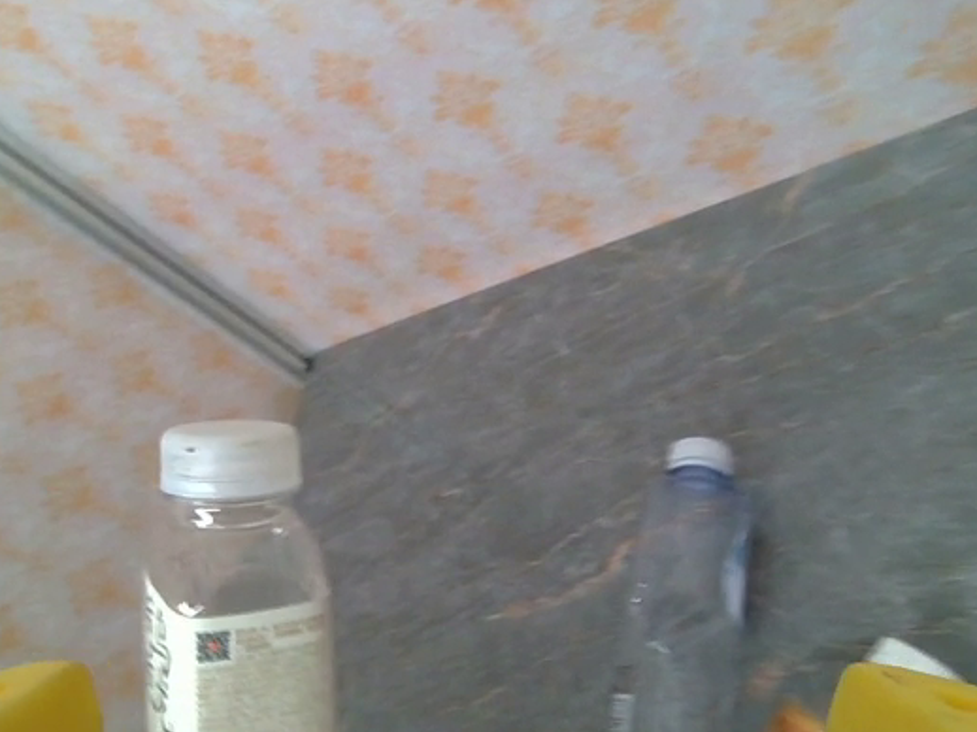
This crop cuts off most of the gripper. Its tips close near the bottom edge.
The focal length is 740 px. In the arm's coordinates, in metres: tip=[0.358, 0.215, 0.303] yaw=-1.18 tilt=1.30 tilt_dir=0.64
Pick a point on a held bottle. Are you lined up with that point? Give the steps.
Held bottle: pixel (238, 674)
Going straight down, the gripper lands: below the picture
Offset right in the picture ≈ -0.108 m
Offset up in the picture ≈ 0.045 m
Picture right, in the arm's axes = (cos(yaw), sin(yaw)) = (cos(-1.18), sin(-1.18)) = (0.381, -0.925)
Picture up, in the arm's axes = (-sin(yaw), cos(yaw)) = (0.925, 0.381)
Move = offset right * picture right + offset up * picture up = -0.108 * (0.381, -0.925) + 0.045 * (0.925, 0.381) = (0.000, 0.117) m
Target = tip + move = (0.358, 0.215) + (0.000, 0.117) = (0.358, 0.332) m
Length of the move = sqrt(0.000^2 + 0.117^2) = 0.117 m
Lined up (within 0.02 m)? 0.117 >= 0.02, so no
